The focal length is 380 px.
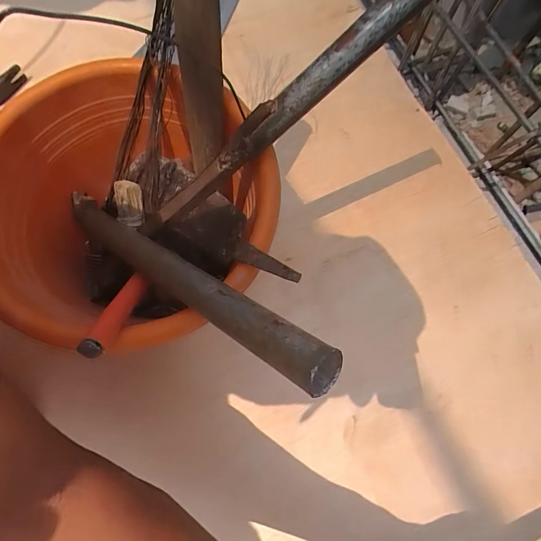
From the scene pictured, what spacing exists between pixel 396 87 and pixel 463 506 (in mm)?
531

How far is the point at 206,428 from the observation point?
410mm

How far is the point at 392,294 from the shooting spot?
18.26 inches

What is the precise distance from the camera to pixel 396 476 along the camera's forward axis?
0.41 meters

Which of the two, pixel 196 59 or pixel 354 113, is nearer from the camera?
pixel 196 59

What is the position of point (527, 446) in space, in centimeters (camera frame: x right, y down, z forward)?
(28.1, 19.2, 41.9)

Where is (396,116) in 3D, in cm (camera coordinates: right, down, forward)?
(17.6, -21.5, 53.7)

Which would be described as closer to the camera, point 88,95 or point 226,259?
point 226,259

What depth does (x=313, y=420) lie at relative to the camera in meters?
0.42

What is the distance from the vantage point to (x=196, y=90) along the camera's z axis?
32.7 cm

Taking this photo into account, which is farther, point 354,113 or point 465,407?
point 354,113

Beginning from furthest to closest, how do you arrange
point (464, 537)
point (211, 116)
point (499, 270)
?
point (499, 270), point (464, 537), point (211, 116)

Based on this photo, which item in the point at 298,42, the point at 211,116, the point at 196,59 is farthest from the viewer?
the point at 298,42

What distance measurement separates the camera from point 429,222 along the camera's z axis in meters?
0.49

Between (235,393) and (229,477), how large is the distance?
83 millimetres

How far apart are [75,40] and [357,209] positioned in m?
0.47

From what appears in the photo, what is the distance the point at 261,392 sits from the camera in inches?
16.73

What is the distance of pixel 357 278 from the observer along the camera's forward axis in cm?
46.6

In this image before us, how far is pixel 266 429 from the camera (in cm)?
41.5

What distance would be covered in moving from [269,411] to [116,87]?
0.36 m

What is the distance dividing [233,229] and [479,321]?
335 mm

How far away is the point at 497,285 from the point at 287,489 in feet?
1.12

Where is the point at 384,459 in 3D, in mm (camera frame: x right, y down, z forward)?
(121, 201, 408)
